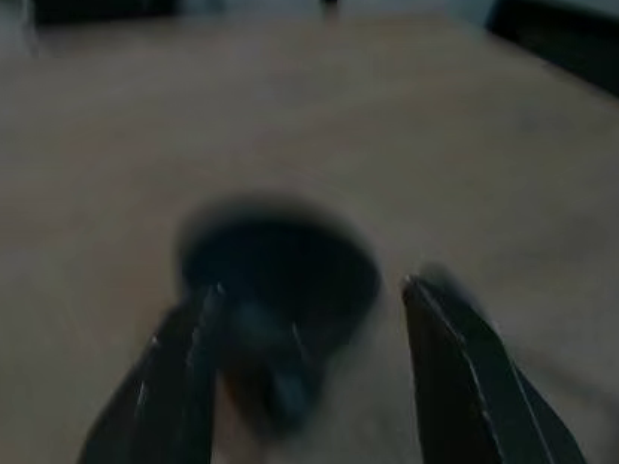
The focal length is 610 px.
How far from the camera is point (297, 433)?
0.25 m

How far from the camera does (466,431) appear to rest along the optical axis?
7.6cm

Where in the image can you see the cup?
(281,282)

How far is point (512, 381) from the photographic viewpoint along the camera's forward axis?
7.6 centimetres

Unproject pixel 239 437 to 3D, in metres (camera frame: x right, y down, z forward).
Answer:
(-0.028, 0.082, 0.242)

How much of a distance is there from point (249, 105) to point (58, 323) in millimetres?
248

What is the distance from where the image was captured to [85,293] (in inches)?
11.15

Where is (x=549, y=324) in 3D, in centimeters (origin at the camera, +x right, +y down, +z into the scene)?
(12.5, 4.9, 33.3)

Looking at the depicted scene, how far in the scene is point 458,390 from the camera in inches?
3.10

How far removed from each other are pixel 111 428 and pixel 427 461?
4.6 cm

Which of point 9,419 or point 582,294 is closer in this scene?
point 9,419

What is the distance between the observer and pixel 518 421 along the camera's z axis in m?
0.07

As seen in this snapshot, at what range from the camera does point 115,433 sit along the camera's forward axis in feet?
0.23

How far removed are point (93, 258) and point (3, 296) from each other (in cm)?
4.6

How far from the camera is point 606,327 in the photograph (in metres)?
0.34

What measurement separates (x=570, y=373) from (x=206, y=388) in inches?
10.62
